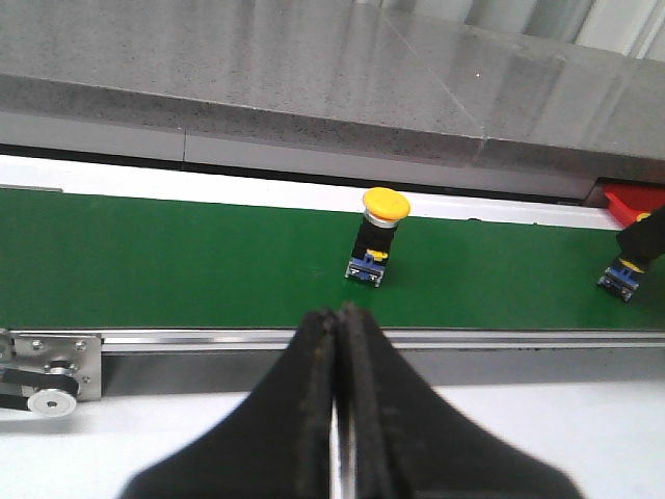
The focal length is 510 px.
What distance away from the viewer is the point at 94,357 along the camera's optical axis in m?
0.337

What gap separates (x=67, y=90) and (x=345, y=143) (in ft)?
1.017

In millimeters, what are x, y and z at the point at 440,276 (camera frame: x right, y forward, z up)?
(94, 447, -43)

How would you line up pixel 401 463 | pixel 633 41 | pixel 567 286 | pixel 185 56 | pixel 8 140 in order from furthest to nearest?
pixel 633 41 → pixel 185 56 → pixel 8 140 → pixel 567 286 → pixel 401 463

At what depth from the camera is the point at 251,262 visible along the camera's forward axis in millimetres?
412

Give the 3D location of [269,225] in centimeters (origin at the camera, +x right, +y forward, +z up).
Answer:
(-5.7, 45.7, 0.1)

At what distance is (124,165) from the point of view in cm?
61.0

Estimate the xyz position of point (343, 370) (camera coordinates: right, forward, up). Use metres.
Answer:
(0.002, 0.107, -0.030)

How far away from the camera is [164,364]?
400mm

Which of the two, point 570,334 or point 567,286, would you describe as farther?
point 567,286

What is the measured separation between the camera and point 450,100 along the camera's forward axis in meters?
0.747

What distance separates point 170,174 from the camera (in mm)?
608

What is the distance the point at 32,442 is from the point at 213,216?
0.209 m

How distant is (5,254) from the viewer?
364mm

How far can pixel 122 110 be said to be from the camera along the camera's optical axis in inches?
22.03

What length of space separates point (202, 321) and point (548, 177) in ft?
1.834

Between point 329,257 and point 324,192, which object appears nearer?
point 329,257

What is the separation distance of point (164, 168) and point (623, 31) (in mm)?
1277

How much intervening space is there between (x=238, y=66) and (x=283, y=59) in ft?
0.274

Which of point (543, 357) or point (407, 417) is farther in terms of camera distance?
point (543, 357)

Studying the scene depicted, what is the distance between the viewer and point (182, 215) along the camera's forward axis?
1.450 feet

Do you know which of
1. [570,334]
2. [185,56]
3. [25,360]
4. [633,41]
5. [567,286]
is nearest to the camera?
[25,360]

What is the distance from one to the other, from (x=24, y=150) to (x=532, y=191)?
2.157ft
